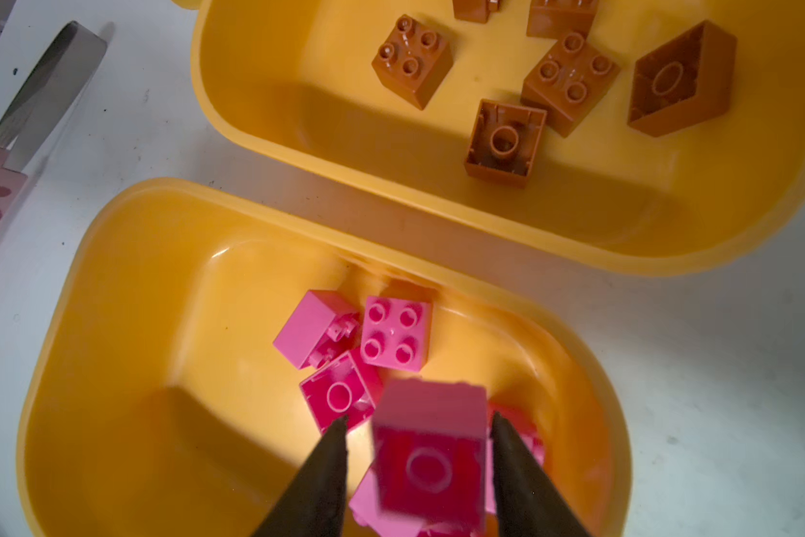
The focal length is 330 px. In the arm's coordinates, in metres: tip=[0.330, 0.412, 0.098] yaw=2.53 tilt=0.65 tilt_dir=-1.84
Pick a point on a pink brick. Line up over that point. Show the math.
Pink brick: at (429, 455)
Where the gripper would land: (420, 435)
Offset right in the picture ≈ 0.004 m
Offset up in the picture ≈ -0.001 m
Picture right, in the arm's axes = (cos(yaw), sin(yaw)) = (cos(2.53), sin(2.53)) = (-0.819, 0.574)
Picture up, in the arm's axes = (-sin(yaw), cos(yaw)) = (-0.574, -0.819)
Move = offset right · picture right + offset up · picture up = 0.004 · (-0.819, 0.574) + (-0.001) · (-0.574, -0.819) = (-0.003, 0.003) m
Target = tip + move = (0.330, 0.412) + (-0.003, 0.003) = (0.327, 0.415) m
Length of the move = √((-0.003)² + 0.003²) = 0.004 m
Lined up before the move (within 0.02 m)? 0.004 < 0.02, so yes
